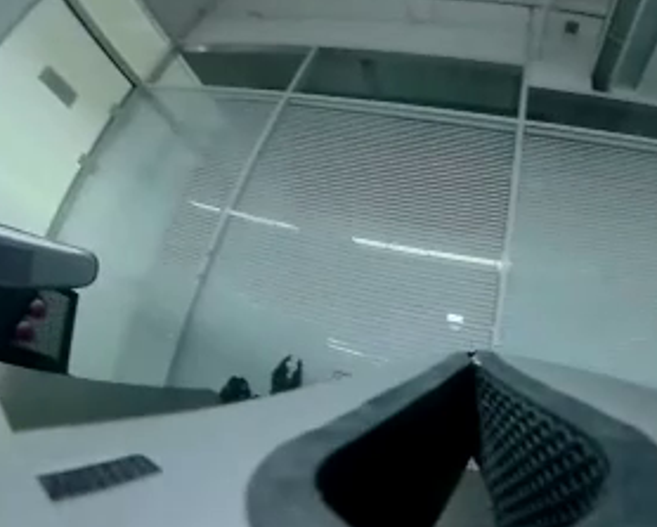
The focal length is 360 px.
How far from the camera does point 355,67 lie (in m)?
1.919

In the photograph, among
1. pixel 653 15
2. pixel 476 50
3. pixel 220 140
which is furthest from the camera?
pixel 220 140

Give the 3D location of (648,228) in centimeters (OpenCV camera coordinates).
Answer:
(130.4, -8.3, 108.5)

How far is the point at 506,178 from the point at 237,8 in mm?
2550

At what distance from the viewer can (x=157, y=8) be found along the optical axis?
7.635 feet

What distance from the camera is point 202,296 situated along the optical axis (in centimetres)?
173.8

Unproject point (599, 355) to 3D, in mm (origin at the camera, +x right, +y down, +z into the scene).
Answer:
(940, 398, 1068)

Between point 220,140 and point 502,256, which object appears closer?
point 502,256

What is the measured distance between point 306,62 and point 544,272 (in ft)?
5.907

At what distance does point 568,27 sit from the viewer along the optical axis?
1.415m

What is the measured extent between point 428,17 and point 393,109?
0.836 meters

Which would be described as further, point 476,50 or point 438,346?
point 476,50

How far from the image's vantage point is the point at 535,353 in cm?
117.0

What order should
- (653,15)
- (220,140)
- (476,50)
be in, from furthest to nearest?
1. (220,140)
2. (476,50)
3. (653,15)

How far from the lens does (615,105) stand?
128.7 centimetres

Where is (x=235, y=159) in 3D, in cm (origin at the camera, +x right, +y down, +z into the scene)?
(-51.5, -52.9, 193.9)

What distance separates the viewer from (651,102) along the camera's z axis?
3.923 feet

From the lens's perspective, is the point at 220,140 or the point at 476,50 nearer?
the point at 476,50

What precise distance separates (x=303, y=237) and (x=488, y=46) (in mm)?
1490

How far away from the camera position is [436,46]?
176.5 cm

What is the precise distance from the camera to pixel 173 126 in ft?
7.279

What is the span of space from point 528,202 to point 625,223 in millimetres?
443

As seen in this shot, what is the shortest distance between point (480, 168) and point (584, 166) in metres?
0.497
